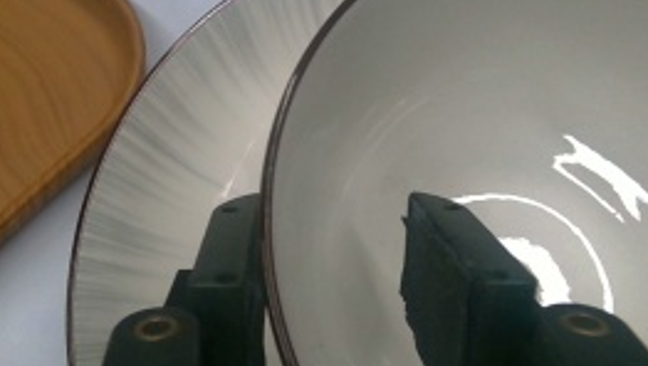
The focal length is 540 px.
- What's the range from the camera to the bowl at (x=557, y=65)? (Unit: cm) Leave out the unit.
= 12.1
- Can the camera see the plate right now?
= Yep.
